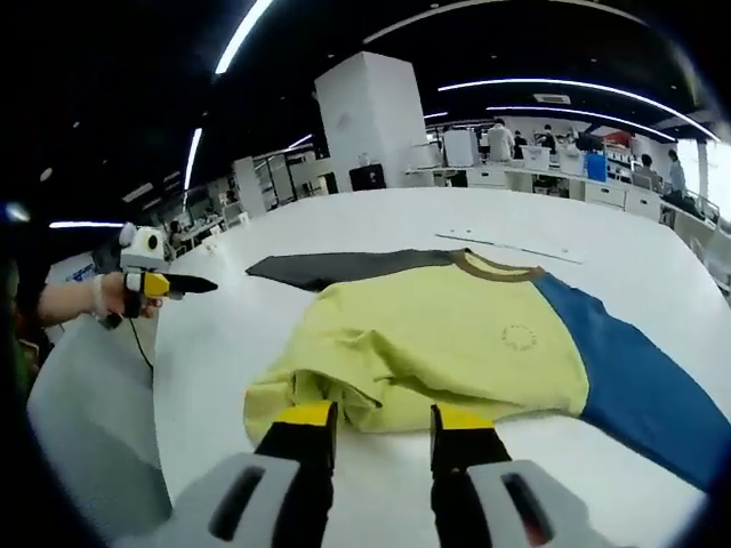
The distance from the camera to the white pillar at (371,114) is 88 inches.
The spot at pixel (503,309) lies at roughly 9 inches from the camera.
distance from the white pillar at (371,114) to the yellow-green shirt at (457,343) is roughly 116 inches
From where the picture was taken, the dark grey sleeve at (343,268) is about 16 inches away.
From the camera's viewpoint, the farther of the white table at (206,343) and the yellow-green shirt at (457,343) is the white table.
